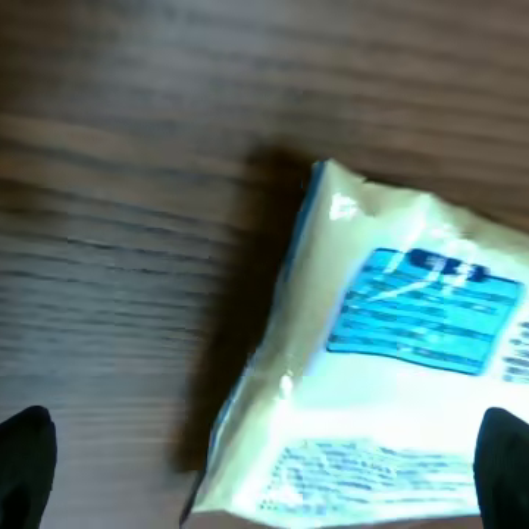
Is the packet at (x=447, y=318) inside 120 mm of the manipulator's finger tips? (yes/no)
Yes.
